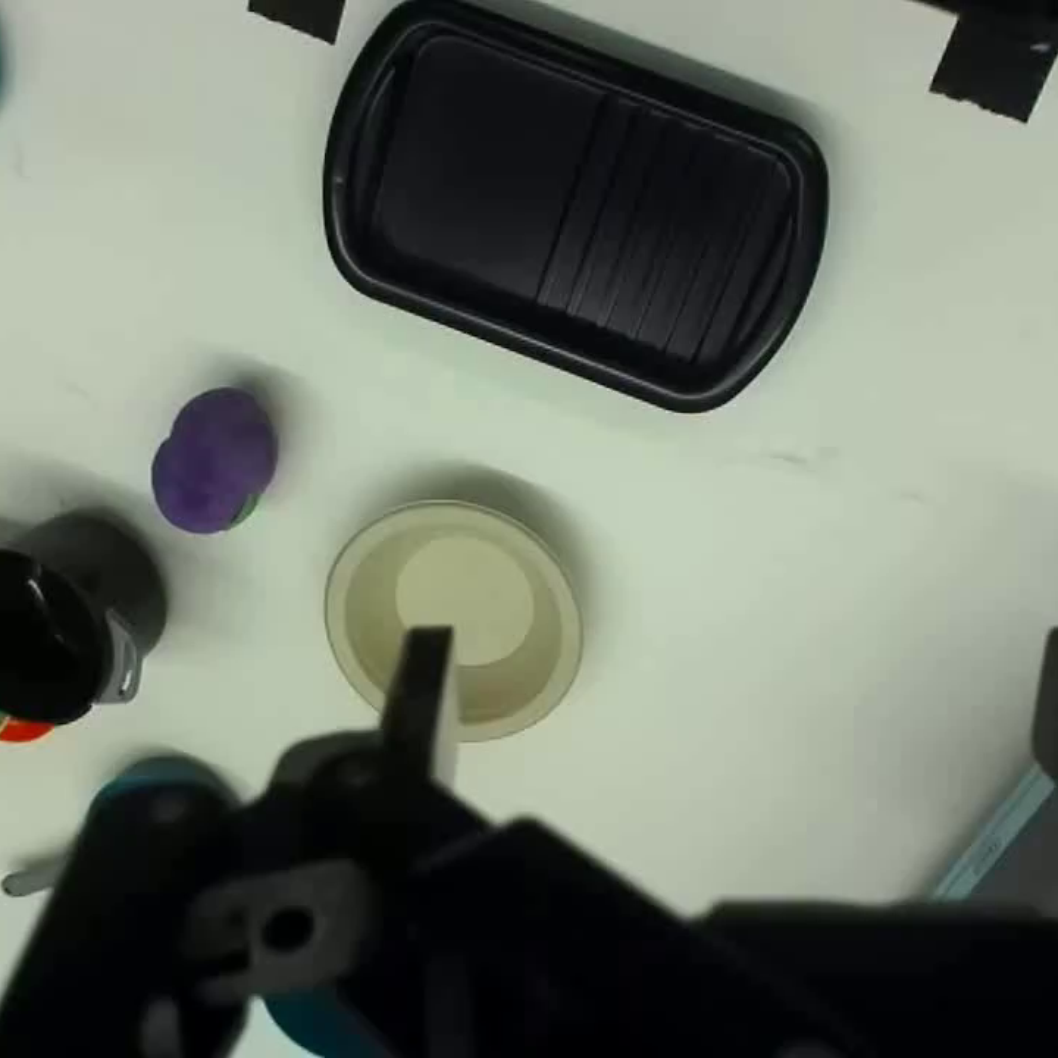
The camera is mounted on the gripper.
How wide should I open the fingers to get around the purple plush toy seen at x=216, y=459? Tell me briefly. Approximately 2.4in.
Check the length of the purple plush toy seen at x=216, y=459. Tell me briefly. Roughly 3.6in.
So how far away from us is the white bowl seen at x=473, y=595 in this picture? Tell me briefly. 26.3in from the camera.
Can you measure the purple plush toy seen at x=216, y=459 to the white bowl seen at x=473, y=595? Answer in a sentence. The distance is about 6.9in.
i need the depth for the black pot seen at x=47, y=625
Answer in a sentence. Its depth is about 26.1in.
